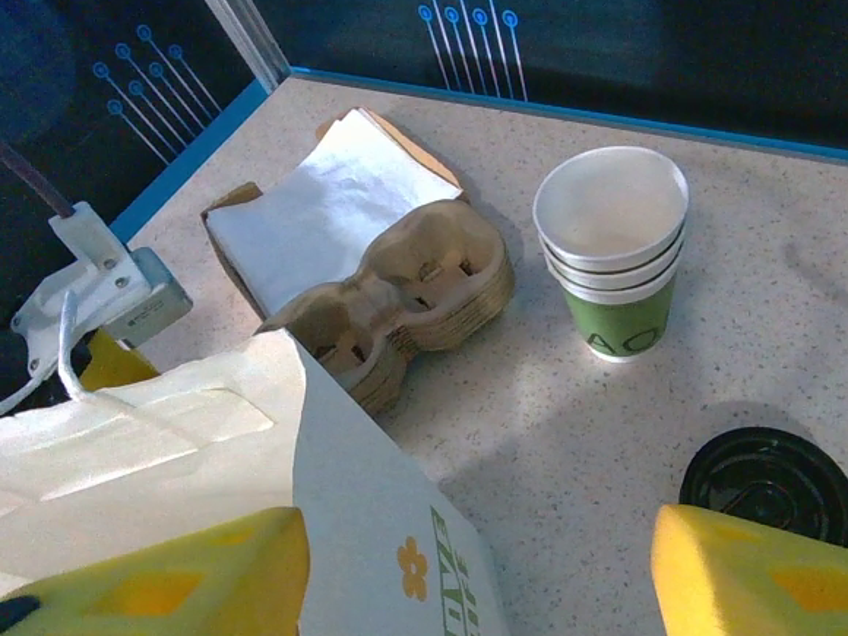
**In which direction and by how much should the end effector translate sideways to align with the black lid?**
Right 17.4 cm.

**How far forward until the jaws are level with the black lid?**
Roughly 18.8 cm.

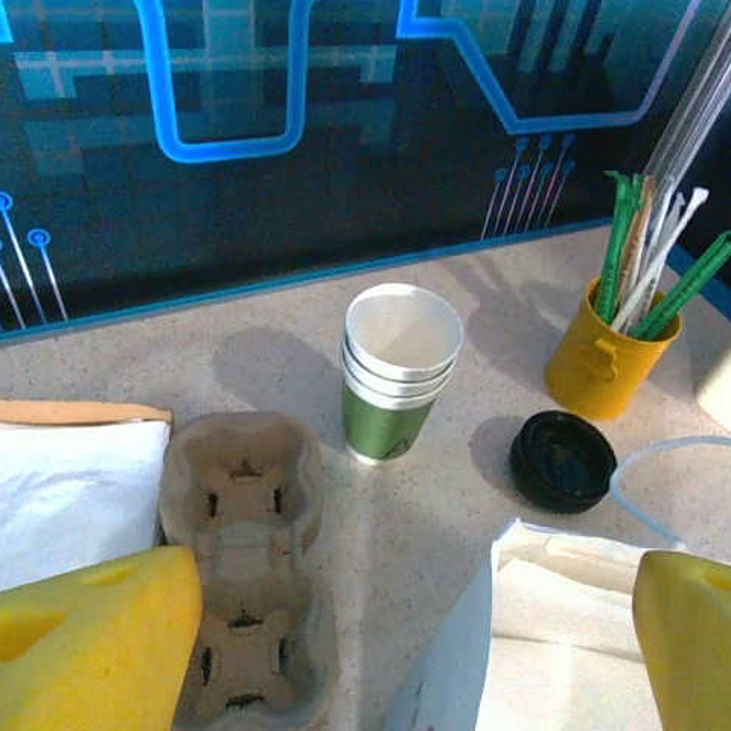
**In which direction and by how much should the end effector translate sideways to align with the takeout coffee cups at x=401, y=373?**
Left 1.0 cm.

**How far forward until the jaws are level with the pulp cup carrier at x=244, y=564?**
Roughly 19.7 cm.

